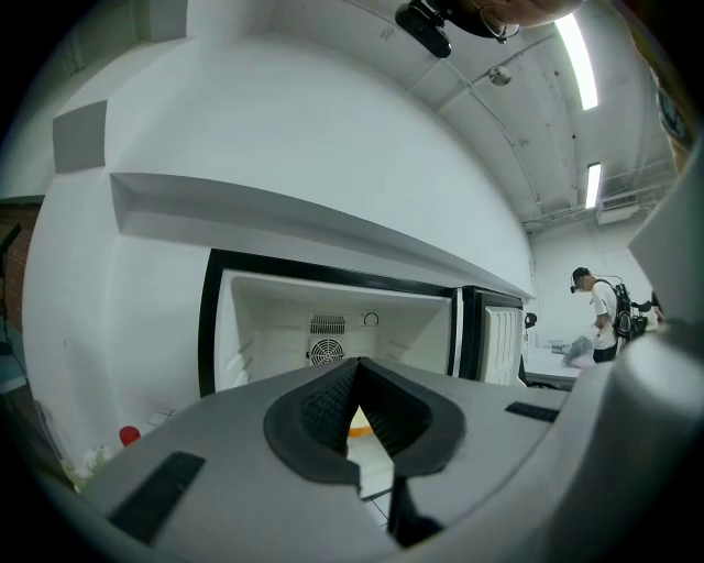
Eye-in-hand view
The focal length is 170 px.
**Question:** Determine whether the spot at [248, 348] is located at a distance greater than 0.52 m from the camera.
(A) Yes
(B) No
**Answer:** B

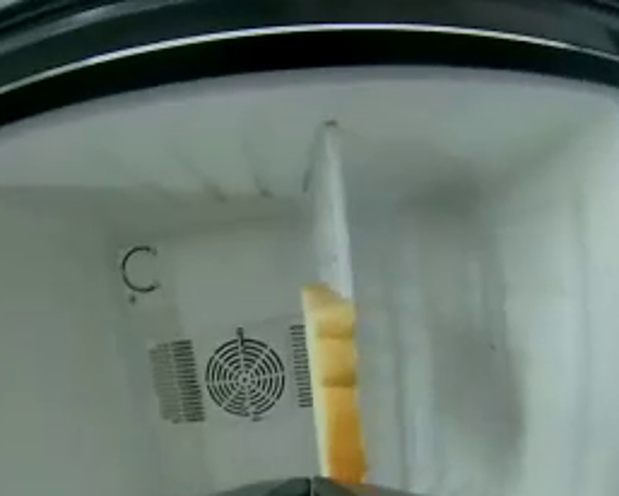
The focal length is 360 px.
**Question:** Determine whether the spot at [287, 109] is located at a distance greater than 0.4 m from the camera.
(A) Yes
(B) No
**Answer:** B

